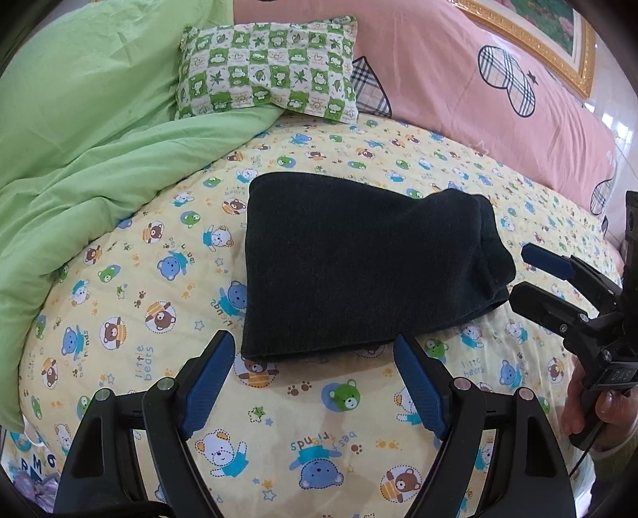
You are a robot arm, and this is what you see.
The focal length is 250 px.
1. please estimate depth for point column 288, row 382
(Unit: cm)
Estimated at 16.2 cm.
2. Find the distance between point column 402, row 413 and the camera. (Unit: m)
Maybe 0.152 m.
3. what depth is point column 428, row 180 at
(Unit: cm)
It's about 35.9 cm away.
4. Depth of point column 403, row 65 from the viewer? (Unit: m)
Around 0.360 m.
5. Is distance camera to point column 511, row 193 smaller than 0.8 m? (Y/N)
Y
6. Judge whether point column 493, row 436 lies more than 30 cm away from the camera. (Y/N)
N
